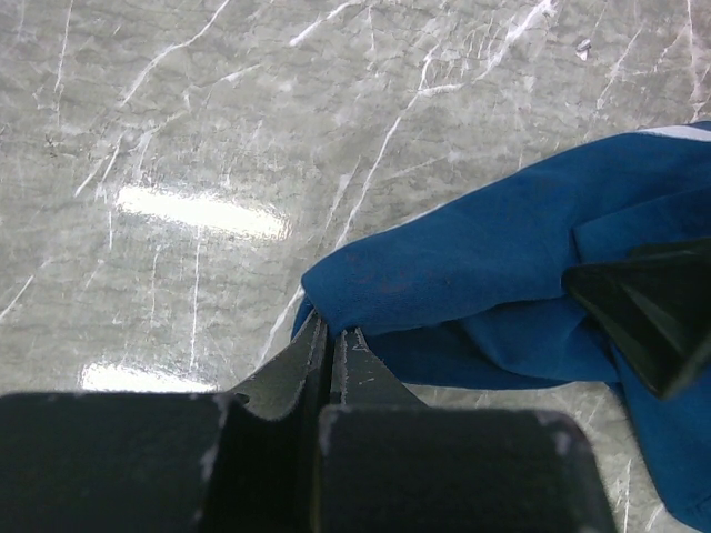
- Can you tell how far the spot at (274,500) is from the camera?
- Approx. 5.7 centimetres.
- Any idea how far the spot at (48,268) is from the spot at (327,199)?
- Approx. 15.6 centimetres.
- Does the spot at (286,368) lie beyond 18 centimetres of the camera?
- No.
- What's the straight distance from the spot at (286,368) over to the spot at (164,119)?
- Approx. 20.6 centimetres.
- How far does the spot at (124,287) lie from the point of view of this shot?
- Approx. 23.8 centimetres.
